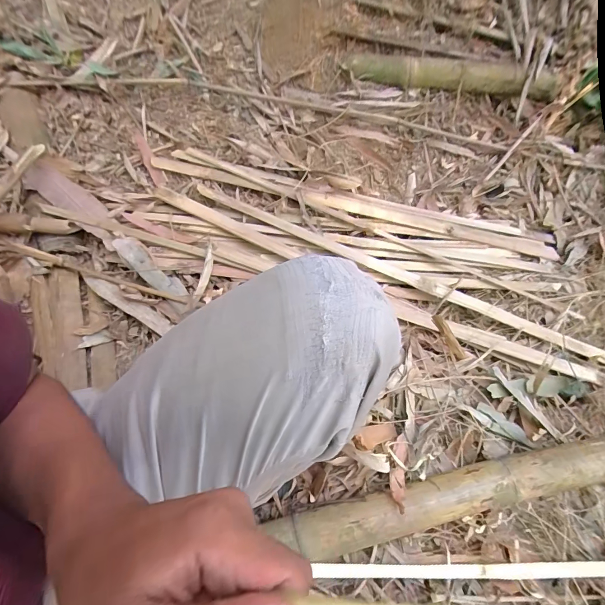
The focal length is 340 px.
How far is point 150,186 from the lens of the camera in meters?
0.697

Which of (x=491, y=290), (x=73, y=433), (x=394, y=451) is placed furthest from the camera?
(x=491, y=290)

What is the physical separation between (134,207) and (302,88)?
1.634 feet

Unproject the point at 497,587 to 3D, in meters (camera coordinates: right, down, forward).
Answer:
(0.278, 0.407, 0.483)

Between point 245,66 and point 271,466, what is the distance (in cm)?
90.8

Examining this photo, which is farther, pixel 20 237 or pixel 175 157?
pixel 175 157

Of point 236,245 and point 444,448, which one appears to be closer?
point 444,448

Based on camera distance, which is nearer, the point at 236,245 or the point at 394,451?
the point at 394,451

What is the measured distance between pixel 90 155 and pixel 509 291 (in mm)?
929

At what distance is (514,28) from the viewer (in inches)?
30.87

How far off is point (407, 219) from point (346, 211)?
0.141 metres

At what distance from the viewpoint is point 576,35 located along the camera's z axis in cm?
78.8

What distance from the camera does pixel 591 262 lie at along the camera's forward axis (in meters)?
0.771

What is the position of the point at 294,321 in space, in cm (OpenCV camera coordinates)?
(-0.5, 1.2, 21.9)

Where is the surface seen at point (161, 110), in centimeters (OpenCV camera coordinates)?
(-32.3, -44.1, 77.7)

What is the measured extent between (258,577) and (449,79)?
1.026 meters

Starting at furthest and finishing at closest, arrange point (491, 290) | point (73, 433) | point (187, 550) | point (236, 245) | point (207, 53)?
point (207, 53) > point (491, 290) > point (236, 245) > point (73, 433) > point (187, 550)

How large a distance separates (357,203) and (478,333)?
365 mm

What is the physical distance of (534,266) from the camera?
30.06 inches

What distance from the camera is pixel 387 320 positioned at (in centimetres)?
22.7

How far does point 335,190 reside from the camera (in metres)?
0.740

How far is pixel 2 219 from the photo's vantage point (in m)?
0.574

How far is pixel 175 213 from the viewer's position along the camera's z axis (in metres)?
0.668
